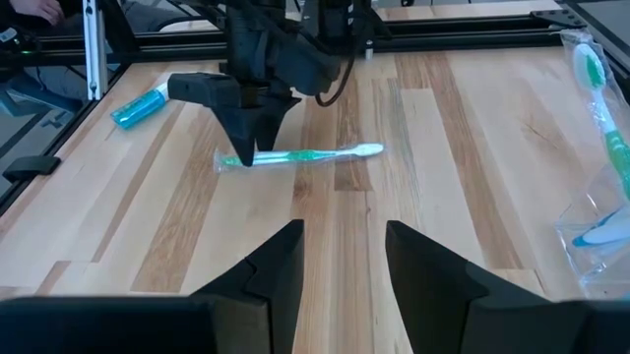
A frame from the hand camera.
L/R of the bottle w.r.t. gripper: left
the green-bristled toothbrush at pixel <589, 72> ahead of fingertips along the tool axis: 12.2cm
Aim at the green-bristled toothbrush at pixel <589, 72> image vertical direction: up
sideways alignment to the green-bristled toothbrush at pixel <589, 72>: right 16.8cm
the bottle camera distance: 43.1cm
